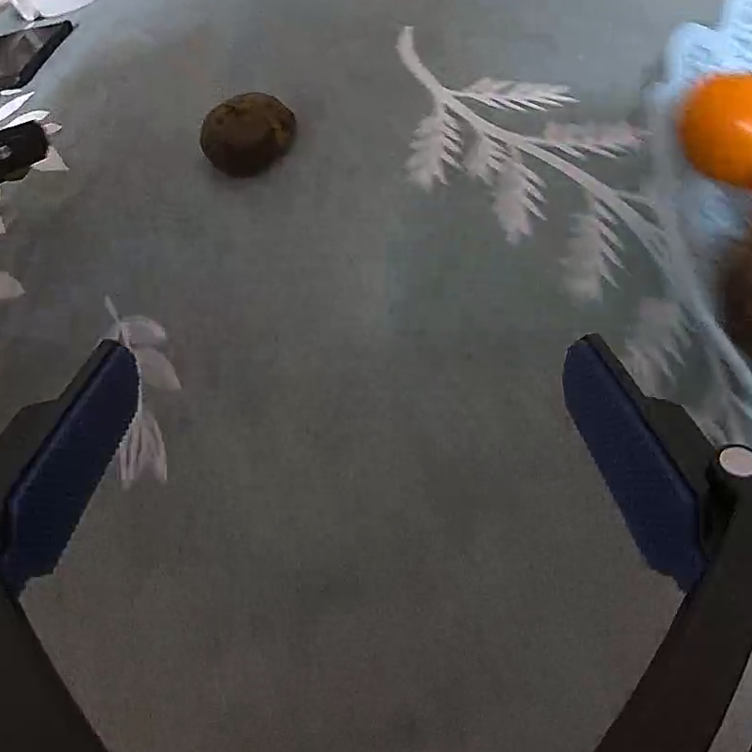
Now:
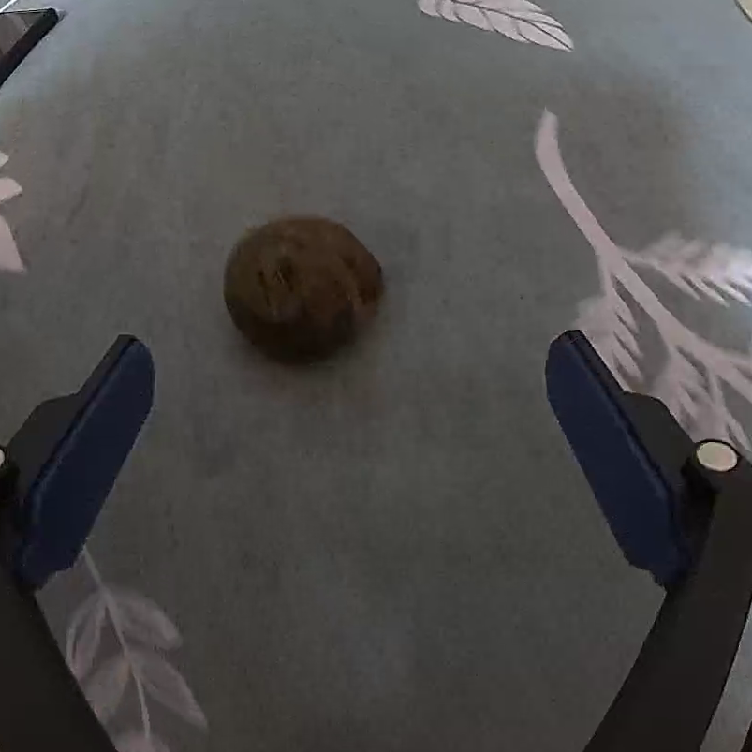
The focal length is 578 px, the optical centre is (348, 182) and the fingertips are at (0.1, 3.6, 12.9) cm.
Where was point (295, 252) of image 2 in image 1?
[238, 104]
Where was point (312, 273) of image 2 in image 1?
[249, 113]
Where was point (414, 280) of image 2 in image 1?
[318, 121]
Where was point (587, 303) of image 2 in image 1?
[426, 119]
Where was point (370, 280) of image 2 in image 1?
[286, 119]
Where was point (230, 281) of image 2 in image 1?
[202, 135]
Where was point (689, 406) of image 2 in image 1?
[493, 164]
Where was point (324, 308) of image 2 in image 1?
[257, 130]
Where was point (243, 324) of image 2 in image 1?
[211, 153]
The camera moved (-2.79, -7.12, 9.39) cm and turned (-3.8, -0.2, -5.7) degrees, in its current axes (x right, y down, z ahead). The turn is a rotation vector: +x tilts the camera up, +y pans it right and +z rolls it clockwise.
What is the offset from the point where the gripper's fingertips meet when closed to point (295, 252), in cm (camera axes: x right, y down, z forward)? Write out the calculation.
In image 1: (238, 104)
Lens distortion: small
Without the rotation = (238, 104) rotated by (3.8, 0.2, 5.7) degrees = (249, 54)
Shift in y = 54 − 252 = -198 px
Pixels from centre = 54 − 182 = -128 px
Depth = (focal length × move down − pixels from centre × move ahead) ÷ shift = (578 × (-7.12) − (-128) × 9.39) ÷ (-198) = (-4115.36 − (-1201.92)) ÷ (-198) = -2913.44 ÷ (-198) = 14.7 cm
Right of the camera = (x − centre x) × depth ÷ focal length = (295 − 348) × 14.7 ÷ 578 = -1.3 cm
Down from the camera = (y − centre y) × depth ÷ focal length = (252 − 182) × 14.7 ÷ 578 = 1.8 cm
From the fingertips = (right, down, depth) − fingertips = (-1.3, 1.8, 14.7) − (0.1, 3.6, 12.9) = (-1.4, -1.8, 1.8) cm
Between the fingers? no
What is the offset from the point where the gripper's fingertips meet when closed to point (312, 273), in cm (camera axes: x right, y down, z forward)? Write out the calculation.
In image 1: (249, 113)
Lens distortion: small
Without the rotation = (249, 113) rotated by (3.8, 0.2, 5.7) degrees = (259, 64)
Shift in y = 64 − 273 = -209 px
Pixels from centre = 64 − 182 = -118 px
Depth = (focal length × move down − pixels from centre × move ahead) ÷ shift = (578 × (-7.12) − (-118) × 9.39) ÷ (-209) = (-4115.36 − (-1108.02)) ÷ (-209) = -3007.34 ÷ (-209) = 14.4 cm
Right of the camera = (x − centre x) × depth ÷ focal length = (312 − 348) × 14.4 ÷ 578 = -0.9 cm
Down from the camera = (y − centre y) × depth ÷ focal length = (273 − 182) × 14.4 ÷ 578 = 2.3 cm
From the fingertips = (right, down, depth) − fingertips = (-0.9, 2.3, 14.4) − (0.1, 3.6, 12.9) = (-1.0, -1.3, 1.5) cm
Between the fingers? no
